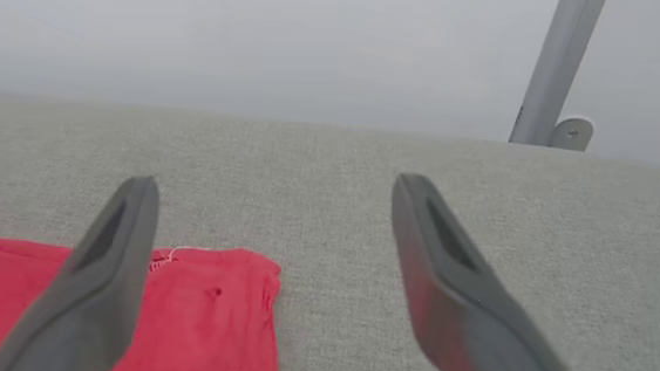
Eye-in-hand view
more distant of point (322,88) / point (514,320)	point (322,88)
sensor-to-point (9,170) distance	365 millimetres
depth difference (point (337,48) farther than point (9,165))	231 millimetres
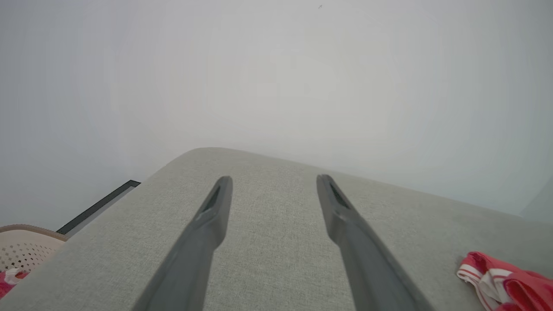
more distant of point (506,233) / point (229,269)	point (506,233)
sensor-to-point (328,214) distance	82 millimetres
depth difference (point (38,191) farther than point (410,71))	137 millimetres
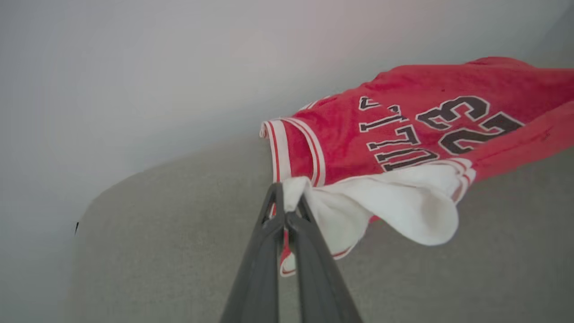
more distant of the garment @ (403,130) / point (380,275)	the garment @ (403,130)
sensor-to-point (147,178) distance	304 millimetres
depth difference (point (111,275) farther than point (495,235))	36 millimetres
